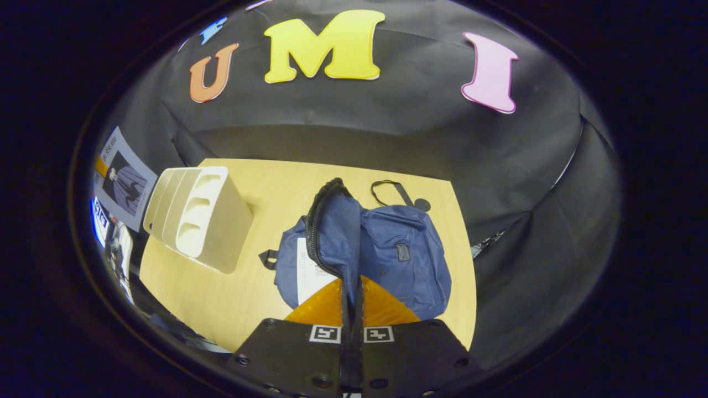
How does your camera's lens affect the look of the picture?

Strong fisheye curve with dark edges

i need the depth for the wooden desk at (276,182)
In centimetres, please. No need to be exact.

about 60cm

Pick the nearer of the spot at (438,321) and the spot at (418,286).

the spot at (438,321)

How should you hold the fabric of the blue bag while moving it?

Grip it firmly, without yanking

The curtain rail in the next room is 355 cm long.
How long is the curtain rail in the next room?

The curtain rail in the next room is 355 cm long.

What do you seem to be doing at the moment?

I seem to be opening or holding up the flap of a blue backpack.

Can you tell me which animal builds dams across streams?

The beaver

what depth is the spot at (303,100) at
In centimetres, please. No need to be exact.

about 43cm

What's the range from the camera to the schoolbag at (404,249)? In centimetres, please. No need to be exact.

about 41cm

